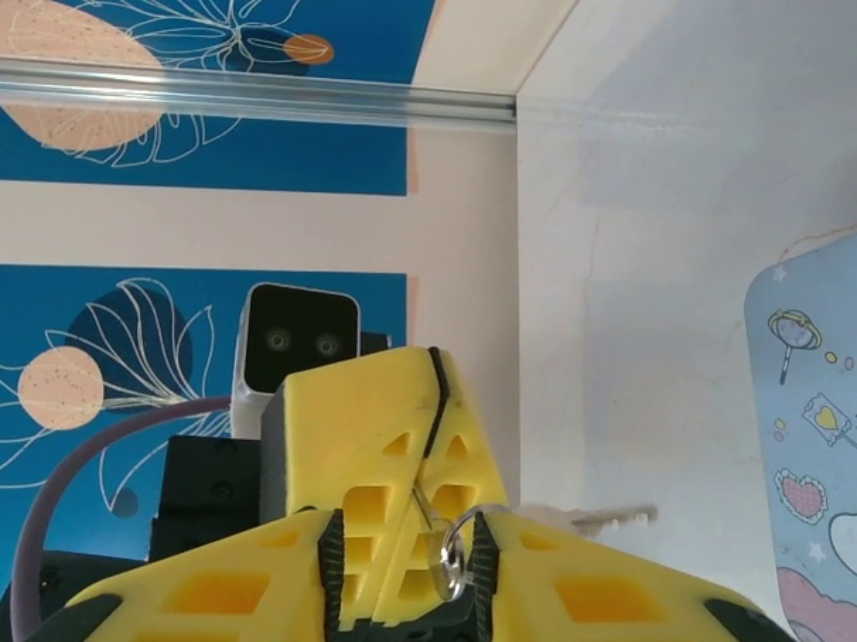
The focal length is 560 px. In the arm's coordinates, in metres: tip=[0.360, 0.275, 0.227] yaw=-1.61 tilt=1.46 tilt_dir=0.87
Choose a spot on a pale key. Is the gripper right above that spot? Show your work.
Pale key: at (617, 519)
Where the gripper would land: right of the image
Gap right in the image ≈ -0.338 m
Gap up in the image ≈ -0.039 m
Image right, in the arm's axes = (cos(yaw), sin(yaw)) = (cos(-1.61), sin(-1.61)) = (-0.039, -0.999)
Image up, in the arm's axes = (-sin(yaw), cos(yaw)) = (0.999, -0.039)
Move = gap right * image right + gap up * image up = -0.338 * (-0.039, -0.999) + (-0.039) * (0.999, -0.039) = (-0.026, 0.339) m
Goal = tip + move = (0.360, 0.275) + (-0.026, 0.339) = (0.334, 0.614) m
Distance to move = sqrt((-0.026)^2 + 0.339^2) = 0.340 m
Lined up (within 0.02 m)? 0.340 >= 0.02, so no
